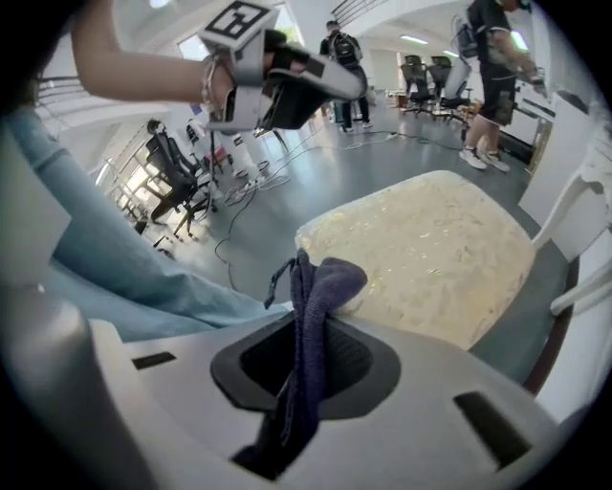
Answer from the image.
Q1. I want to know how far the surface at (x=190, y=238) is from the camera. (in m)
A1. 1.25 meters.

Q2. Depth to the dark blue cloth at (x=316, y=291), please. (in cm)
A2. 10 centimeters.

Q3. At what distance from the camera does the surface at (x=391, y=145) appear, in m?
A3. 1.21 meters.

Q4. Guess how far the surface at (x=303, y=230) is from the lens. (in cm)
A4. 23 centimeters.

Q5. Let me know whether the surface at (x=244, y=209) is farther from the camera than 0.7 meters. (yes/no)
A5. Yes.

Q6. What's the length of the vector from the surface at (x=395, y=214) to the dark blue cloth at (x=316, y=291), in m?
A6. 0.16 meters.

